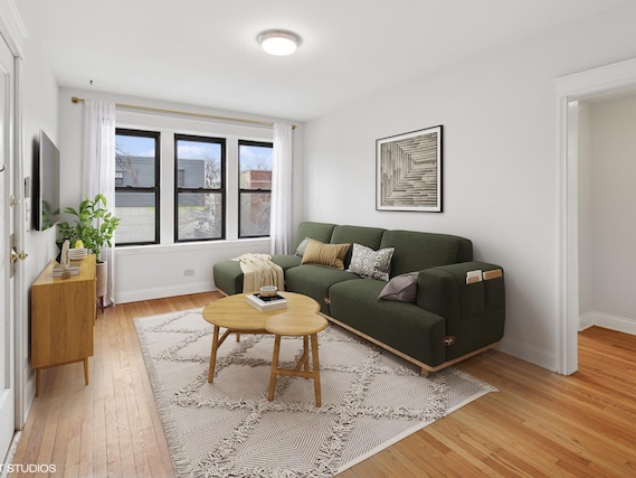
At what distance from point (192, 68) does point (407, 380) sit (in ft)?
10.9

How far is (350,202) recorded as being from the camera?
15.9ft

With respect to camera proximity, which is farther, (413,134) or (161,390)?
(413,134)

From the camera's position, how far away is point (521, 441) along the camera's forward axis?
1920mm

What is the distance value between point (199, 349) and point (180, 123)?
10.1 feet

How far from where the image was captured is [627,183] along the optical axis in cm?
345

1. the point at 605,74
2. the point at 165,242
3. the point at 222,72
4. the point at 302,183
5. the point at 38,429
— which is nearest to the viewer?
the point at 38,429

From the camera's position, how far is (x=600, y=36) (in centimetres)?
244

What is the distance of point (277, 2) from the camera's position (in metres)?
2.39

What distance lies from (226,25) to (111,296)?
10.9 ft

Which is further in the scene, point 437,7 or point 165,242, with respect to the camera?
point 165,242

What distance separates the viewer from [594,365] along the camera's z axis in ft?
9.28

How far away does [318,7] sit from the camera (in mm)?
2424

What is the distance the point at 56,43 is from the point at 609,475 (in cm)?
462

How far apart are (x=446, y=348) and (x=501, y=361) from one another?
26.5 inches

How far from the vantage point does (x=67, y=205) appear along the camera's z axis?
4.21 meters

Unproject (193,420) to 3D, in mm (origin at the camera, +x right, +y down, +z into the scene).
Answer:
(-704, 1028, 2102)

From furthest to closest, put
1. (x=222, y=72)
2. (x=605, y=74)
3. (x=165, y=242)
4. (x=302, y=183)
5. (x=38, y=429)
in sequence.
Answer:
(x=302, y=183) > (x=165, y=242) > (x=222, y=72) > (x=605, y=74) > (x=38, y=429)

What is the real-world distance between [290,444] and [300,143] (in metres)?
4.68

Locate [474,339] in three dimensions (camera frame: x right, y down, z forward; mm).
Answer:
(1176, 755, 2757)

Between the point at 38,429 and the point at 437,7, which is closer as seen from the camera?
the point at 38,429

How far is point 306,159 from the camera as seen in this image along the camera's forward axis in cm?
578

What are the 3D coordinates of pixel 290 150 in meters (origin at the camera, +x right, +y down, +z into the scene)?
(-0.42, -1.34, 5.58)
